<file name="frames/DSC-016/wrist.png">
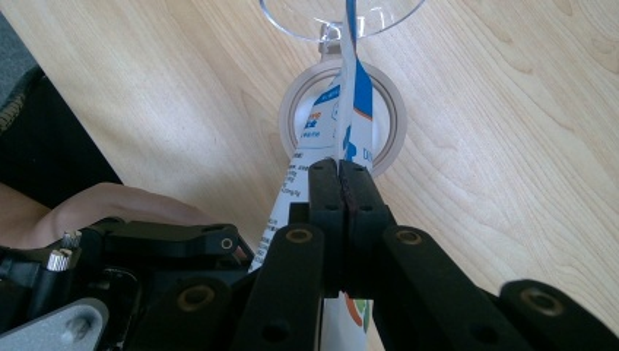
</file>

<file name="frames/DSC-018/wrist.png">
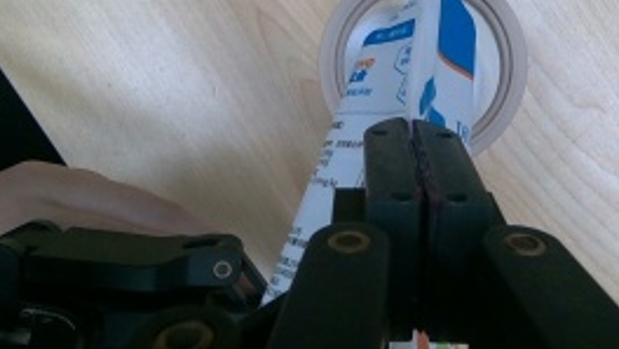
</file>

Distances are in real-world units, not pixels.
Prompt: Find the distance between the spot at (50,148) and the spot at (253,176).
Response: Roughly 14.3 centimeters

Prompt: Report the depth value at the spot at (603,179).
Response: Roughly 26.9 centimeters

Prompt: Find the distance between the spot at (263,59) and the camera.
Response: Roughly 28.6 centimeters

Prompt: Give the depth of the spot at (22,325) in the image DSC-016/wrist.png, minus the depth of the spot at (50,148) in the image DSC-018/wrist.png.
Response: -25.2 centimeters

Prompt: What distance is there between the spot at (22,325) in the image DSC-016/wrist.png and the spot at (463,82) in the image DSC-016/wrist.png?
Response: Roughly 31.9 centimeters

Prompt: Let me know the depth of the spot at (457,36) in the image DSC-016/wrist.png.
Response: Roughly 28.2 centimeters

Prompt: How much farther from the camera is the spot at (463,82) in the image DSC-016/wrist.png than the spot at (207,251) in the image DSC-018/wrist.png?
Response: 13.7 centimeters

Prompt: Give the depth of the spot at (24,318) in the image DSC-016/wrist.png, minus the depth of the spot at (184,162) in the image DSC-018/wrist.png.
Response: -19.9 centimeters

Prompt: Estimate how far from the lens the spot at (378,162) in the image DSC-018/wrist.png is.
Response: Roughly 9.5 centimeters

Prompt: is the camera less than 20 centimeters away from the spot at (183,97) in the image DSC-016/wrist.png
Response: No

